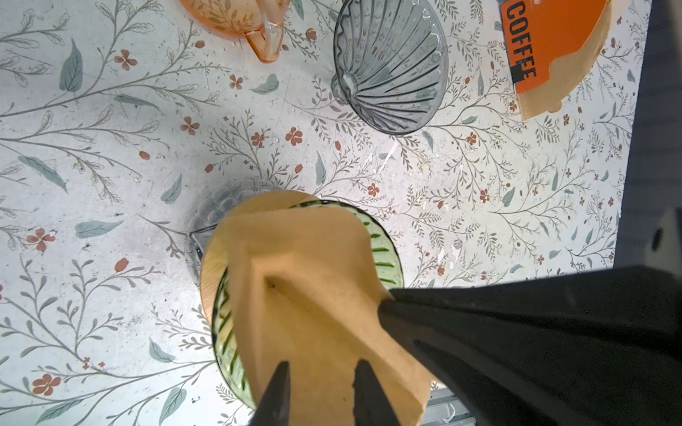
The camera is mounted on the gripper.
Operator: Report the depth value at the point at [422, 282]. Tell me briefly.
Robot: Its depth is about 38.2 cm.
Operator: How far does the point at [382, 333] lie from the point of view of this shot? Tell me briefly.
Robot: Somewhere near 13.2 cm.
Operator: How far from the camera would you say the point at [299, 73] is? Tell me briefly.
Robot: Somewhere near 28.6 cm.
Operator: Length of the straight line joining the point at [299, 73] and the point at [253, 165]? Tell me briefly.
Robot: It comes to 9.5 cm.
Operator: So how far away from us is the point at [237, 199] in this picture? Tell me briefly.
Robot: Close to 26.7 cm.
